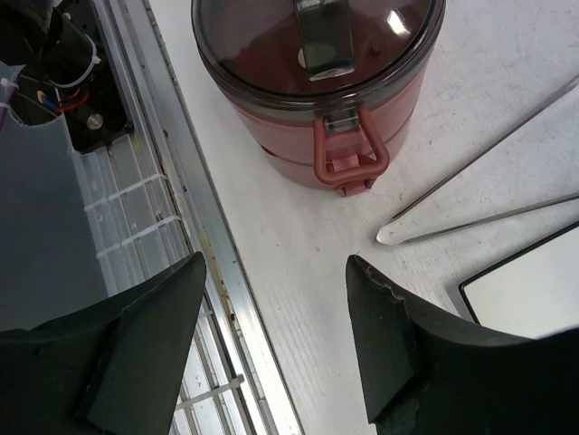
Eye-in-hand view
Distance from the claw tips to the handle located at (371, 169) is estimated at 2.8 inches.
